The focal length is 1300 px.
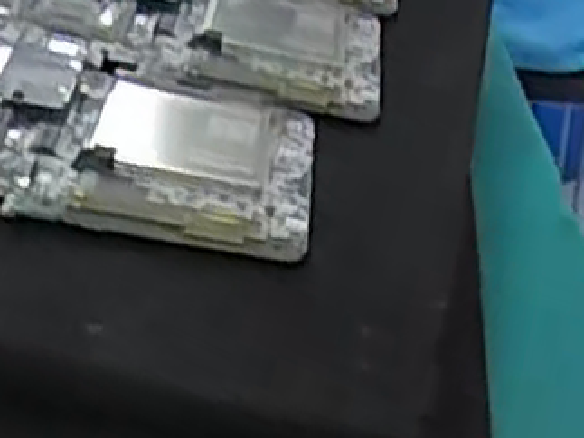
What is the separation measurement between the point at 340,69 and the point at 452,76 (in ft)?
0.189

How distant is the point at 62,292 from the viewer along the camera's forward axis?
10.60 inches

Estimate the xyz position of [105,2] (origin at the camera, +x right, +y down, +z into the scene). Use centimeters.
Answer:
(-5.2, -6.1, 37.1)

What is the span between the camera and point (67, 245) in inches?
11.03

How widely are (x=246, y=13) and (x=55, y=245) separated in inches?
5.03

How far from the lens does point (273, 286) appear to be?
0.281 m

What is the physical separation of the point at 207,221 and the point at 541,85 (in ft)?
2.905

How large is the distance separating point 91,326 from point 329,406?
50 millimetres

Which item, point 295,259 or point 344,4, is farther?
point 344,4

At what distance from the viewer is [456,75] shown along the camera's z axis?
41.2 centimetres

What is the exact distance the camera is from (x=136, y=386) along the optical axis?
10.00 inches

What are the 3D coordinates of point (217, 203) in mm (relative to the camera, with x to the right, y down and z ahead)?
(-17, -4, 297)

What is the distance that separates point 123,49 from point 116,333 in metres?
0.112

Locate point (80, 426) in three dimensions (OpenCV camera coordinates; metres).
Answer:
(-0.041, 0.040, 0.259)

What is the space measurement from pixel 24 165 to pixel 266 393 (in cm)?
8.1

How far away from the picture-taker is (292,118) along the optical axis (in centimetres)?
33.9

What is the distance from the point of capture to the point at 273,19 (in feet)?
1.252

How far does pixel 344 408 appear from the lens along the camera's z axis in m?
0.253

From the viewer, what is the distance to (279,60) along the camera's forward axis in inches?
14.29
